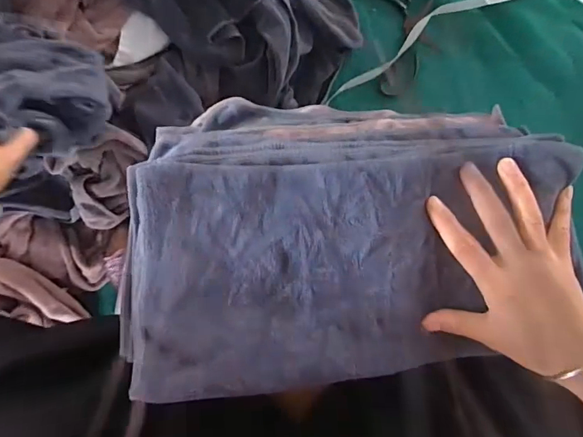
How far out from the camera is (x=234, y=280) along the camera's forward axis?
32.7 centimetres

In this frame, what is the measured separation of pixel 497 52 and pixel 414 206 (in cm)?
54.0

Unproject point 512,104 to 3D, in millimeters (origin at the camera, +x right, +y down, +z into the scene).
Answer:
(383, -198, 750)

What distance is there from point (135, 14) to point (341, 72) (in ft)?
1.00

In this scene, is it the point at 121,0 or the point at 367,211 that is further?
the point at 121,0

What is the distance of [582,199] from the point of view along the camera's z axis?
30.98 inches

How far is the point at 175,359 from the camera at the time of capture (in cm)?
31.3

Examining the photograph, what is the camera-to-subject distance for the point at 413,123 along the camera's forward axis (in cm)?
37.5

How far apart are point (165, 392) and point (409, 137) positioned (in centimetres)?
25.9

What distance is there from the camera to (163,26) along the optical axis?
1.959 ft

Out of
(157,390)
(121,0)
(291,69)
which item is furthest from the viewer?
(291,69)

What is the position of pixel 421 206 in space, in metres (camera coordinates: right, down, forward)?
(0.099, -0.009, 0.331)

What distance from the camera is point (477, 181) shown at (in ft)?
1.09

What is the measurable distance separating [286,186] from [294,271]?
6.3 cm

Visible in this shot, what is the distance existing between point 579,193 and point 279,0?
2.068 feet

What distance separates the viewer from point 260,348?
0.32 m

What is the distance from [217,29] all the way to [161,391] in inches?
18.23

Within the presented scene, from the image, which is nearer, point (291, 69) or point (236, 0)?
point (236, 0)

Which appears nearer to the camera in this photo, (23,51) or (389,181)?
(389,181)

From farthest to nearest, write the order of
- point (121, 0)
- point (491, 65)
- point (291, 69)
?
point (491, 65), point (291, 69), point (121, 0)

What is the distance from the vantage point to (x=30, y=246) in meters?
0.65

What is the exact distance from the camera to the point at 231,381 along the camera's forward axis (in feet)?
1.03

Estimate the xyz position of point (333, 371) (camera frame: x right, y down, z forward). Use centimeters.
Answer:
(3.1, 11.0, 32.2)
